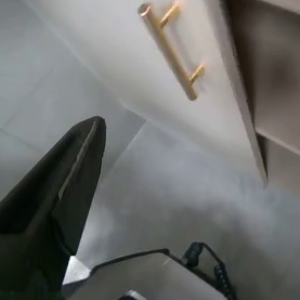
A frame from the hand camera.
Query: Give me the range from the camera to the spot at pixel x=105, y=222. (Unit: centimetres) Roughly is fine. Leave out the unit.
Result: 105
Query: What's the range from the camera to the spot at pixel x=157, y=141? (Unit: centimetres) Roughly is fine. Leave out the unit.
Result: 104
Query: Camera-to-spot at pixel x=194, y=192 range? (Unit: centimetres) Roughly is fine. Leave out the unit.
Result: 95
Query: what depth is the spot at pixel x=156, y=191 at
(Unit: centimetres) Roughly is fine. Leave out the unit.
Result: 100
